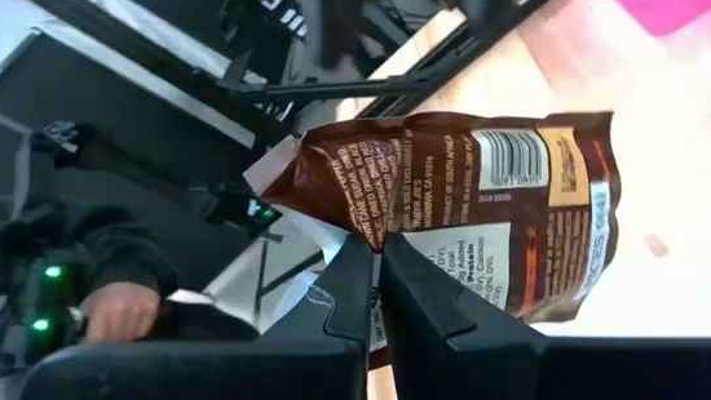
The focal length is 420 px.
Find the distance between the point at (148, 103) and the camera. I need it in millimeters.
2908
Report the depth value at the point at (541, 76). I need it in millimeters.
500
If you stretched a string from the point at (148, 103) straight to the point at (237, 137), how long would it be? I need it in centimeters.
65.9
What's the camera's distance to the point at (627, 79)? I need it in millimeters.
412
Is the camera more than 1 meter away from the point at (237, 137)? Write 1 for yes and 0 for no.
1
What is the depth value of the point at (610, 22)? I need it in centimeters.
45.5
